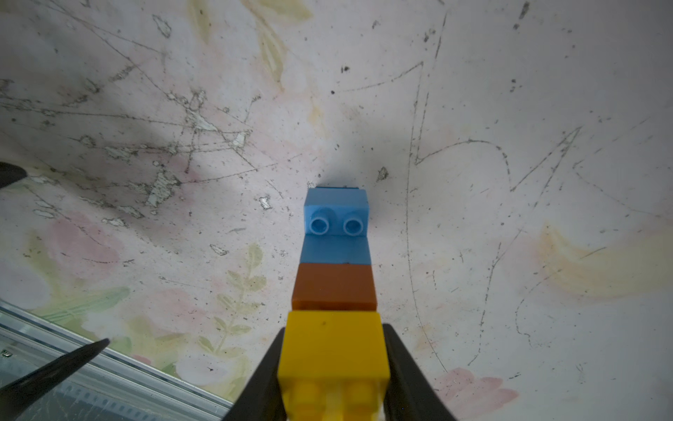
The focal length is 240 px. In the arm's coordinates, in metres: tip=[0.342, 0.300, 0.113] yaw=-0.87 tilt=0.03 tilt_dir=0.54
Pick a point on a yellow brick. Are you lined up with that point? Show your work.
Yellow brick: at (333, 350)
Where the gripper would land: (334, 220)
Offset right in the picture: about -0.001 m
Offset up in the picture: about 0.016 m (measured in the arm's xy plane; from this camera angle, the point appears below the landing spot)
Picture right, in the arm's axes = (cos(yaw), sin(yaw)) = (cos(-0.87), sin(-0.87)) = (0.645, -0.764)
Picture up, in the arm's axes = (-sin(yaw), cos(yaw)) = (0.764, 0.645)
Move = offset right * picture right + offset up * picture up = -0.001 * (0.645, -0.764) + 0.016 * (0.764, 0.645) = (0.012, 0.011) m
New position = tip + move = (0.342, 0.300) + (0.012, 0.011) = (0.354, 0.311) m
Distance to move = sqrt(0.012^2 + 0.011^2) = 0.016 m
Lined up (within 0.02 m)? 0.016 < 0.02, so yes
